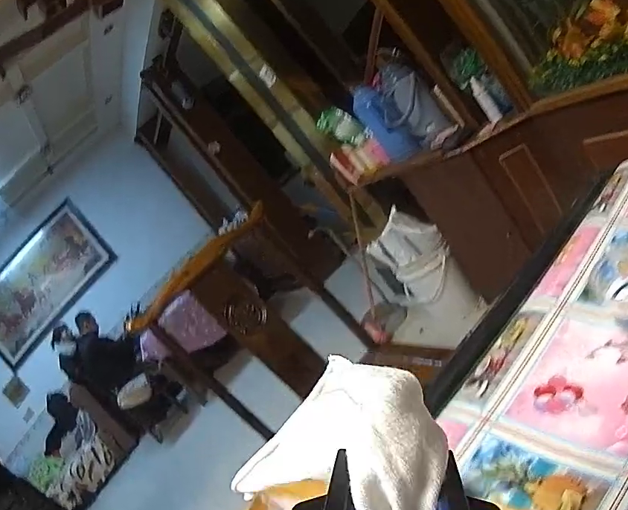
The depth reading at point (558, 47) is 1.18 meters.
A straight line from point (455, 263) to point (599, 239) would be 1.56 meters long.
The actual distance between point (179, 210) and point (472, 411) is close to 5.15 meters.
